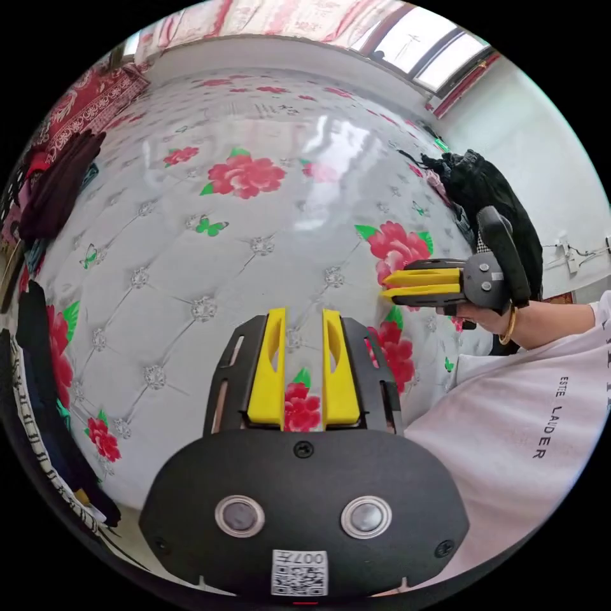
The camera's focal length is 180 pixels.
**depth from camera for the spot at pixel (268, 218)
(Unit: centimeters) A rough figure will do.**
26 cm

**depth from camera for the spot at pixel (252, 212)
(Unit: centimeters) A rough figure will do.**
25 cm

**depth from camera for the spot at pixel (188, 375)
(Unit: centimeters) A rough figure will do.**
18 cm

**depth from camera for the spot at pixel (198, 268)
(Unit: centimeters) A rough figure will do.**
21 cm

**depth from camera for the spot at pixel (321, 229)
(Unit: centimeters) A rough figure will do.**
28 cm

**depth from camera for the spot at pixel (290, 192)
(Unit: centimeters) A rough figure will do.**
28 cm

